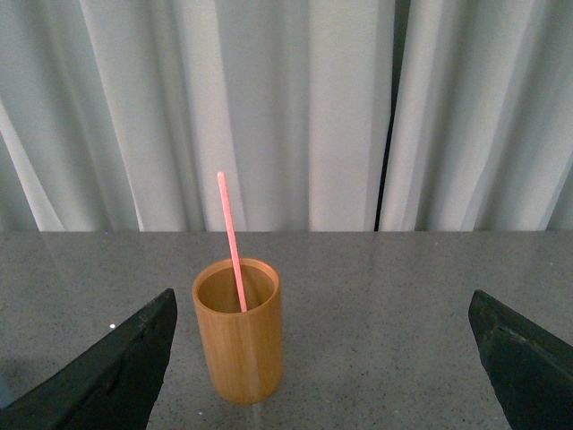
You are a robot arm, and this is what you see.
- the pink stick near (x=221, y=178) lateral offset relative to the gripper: left 3 inches
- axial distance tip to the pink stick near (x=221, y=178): 10 inches
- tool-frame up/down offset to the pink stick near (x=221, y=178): down 3 inches
